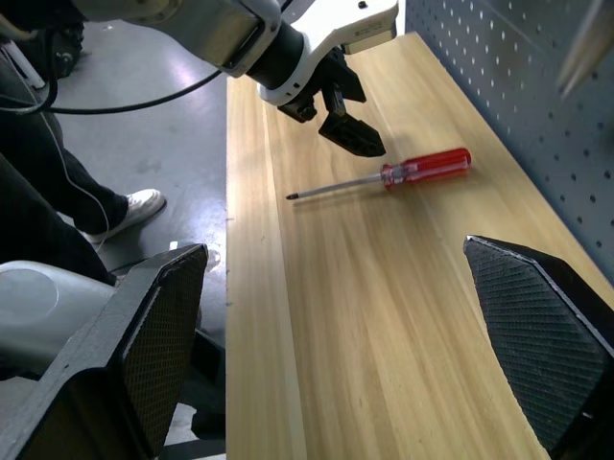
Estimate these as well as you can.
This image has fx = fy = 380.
Q: Find out if pixel (49, 290) is farther than 20cm from the camera
(yes/no)
A: yes
Q: the camera and pixel (348, 34) more than 50cm apart? (yes/no)
A: no
Q: What's the front-to-back distance from pixel (540, 149) to pixel (465, 67), relative to the camera? Give it in centimeters.
A: approx. 11.1cm
Q: How far is pixel (573, 242) from where the picture was taken? Give it in centimeters.
A: approx. 29.7cm
